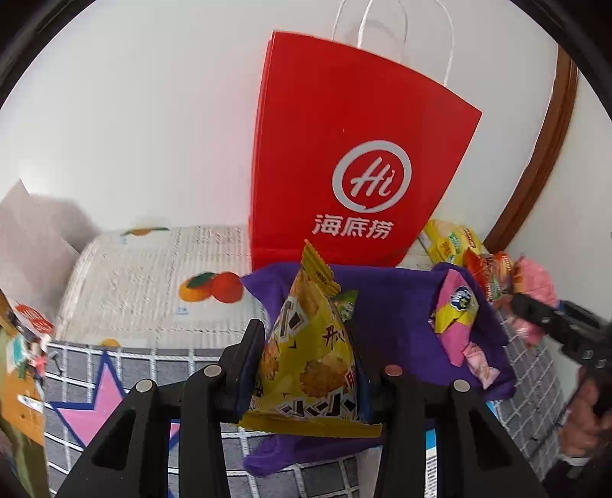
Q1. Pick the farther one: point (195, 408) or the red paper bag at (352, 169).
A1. the red paper bag at (352, 169)

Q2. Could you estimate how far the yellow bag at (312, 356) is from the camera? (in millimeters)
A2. about 78 millimetres

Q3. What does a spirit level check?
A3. Whether a surface is level or plumb

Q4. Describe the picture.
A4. A black gripper is at a yellow snack packet on a purple cloth, with a big red paper bag, other colourful packets and patterned cloths around it.

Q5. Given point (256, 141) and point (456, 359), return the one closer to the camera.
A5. point (256, 141)

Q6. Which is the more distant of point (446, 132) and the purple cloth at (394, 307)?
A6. the purple cloth at (394, 307)

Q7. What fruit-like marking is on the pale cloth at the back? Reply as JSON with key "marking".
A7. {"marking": "oranges with green leaves"}

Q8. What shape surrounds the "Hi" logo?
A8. The logo is surrounded by a circle.

